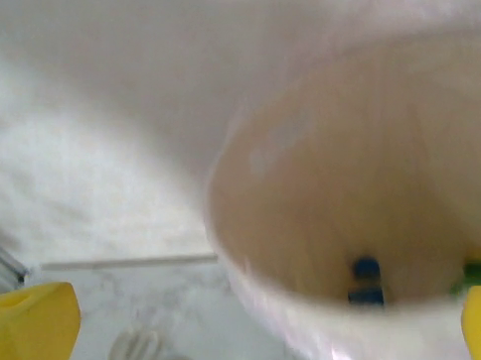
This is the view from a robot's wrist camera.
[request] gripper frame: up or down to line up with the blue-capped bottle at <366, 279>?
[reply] Down
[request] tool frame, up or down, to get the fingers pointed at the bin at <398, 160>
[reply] Down
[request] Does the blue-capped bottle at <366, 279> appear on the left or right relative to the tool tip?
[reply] Right
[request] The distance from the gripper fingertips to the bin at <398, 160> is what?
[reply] Roughly 36 centimetres
